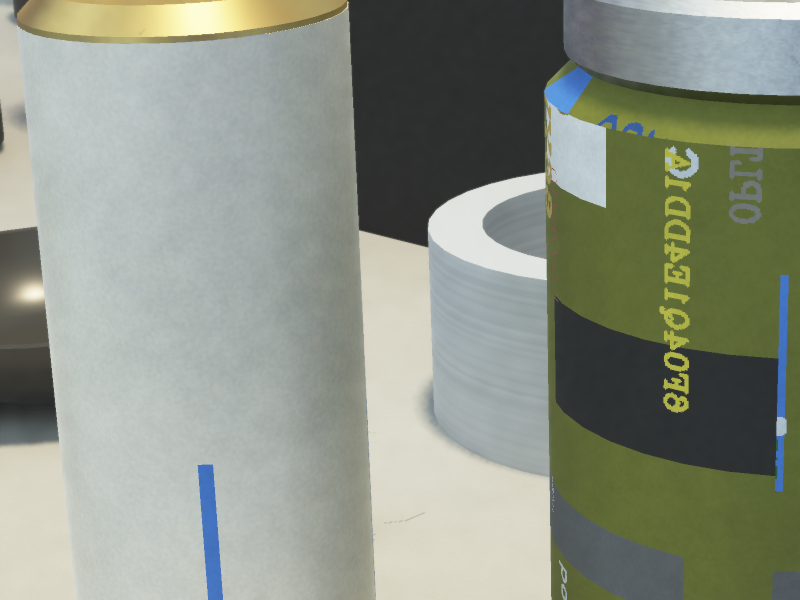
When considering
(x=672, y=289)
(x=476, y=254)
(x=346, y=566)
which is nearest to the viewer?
(x=672, y=289)

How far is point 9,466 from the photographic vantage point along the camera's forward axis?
46.6 centimetres

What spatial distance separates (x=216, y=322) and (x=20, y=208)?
1.310 ft

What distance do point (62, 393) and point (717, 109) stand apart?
0.117 meters

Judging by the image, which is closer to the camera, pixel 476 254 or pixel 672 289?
pixel 672 289

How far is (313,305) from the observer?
1.013 ft

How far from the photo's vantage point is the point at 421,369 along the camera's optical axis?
518 mm

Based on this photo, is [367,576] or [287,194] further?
[367,576]

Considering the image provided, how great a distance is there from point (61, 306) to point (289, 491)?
4.7 cm

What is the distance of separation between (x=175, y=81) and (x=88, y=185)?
0.075ft

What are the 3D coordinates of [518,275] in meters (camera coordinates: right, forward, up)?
(0.027, 0.436, 0.006)

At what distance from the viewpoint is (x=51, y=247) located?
31.0 centimetres

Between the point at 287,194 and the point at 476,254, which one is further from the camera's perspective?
the point at 476,254

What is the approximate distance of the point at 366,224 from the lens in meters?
0.640

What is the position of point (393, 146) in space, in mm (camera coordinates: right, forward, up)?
(-2, 621, 49)

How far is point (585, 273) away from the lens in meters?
0.305

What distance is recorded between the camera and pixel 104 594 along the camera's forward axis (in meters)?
0.324

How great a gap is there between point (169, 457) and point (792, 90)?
0.369 ft

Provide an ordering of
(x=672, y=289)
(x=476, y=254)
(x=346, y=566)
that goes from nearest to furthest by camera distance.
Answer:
(x=672, y=289) < (x=346, y=566) < (x=476, y=254)

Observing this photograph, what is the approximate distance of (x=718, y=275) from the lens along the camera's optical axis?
0.286m

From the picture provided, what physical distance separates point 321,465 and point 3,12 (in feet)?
2.622

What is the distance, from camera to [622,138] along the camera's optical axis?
0.953 ft

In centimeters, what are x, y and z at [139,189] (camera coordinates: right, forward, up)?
(-4.0, 29.5, 1.7)
